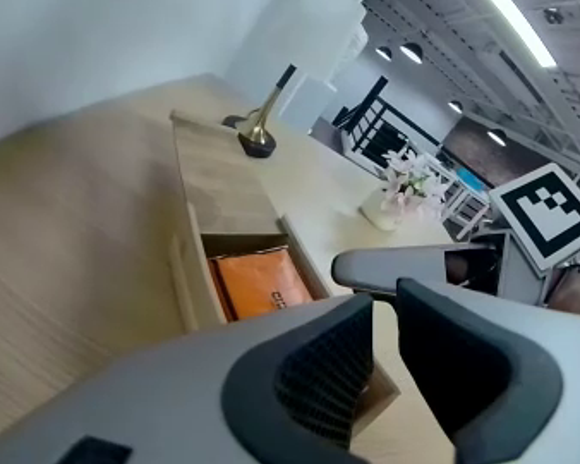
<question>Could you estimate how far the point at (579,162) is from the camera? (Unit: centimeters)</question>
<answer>Approximately 251.5 cm.</answer>
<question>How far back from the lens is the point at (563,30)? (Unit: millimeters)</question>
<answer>Its depth is about 1097 mm.</answer>
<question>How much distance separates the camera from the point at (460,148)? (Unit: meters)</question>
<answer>Around 4.026 m.</answer>
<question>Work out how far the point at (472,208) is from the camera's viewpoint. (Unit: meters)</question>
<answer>Maybe 3.433 m.</answer>
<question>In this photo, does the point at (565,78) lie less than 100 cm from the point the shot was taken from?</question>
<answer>no</answer>
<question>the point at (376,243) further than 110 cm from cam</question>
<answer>no</answer>
